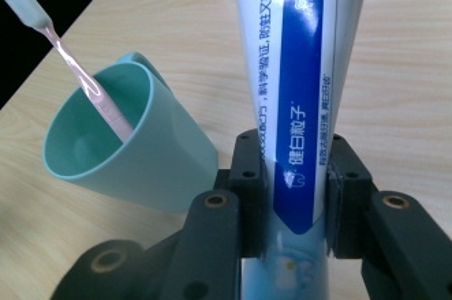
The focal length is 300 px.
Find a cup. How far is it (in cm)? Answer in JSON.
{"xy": [152, 171], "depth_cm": 18.3}
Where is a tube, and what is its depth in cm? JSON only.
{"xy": [299, 7], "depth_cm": 7.5}
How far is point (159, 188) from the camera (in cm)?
19.9
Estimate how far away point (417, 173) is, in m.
0.20
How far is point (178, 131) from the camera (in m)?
0.20
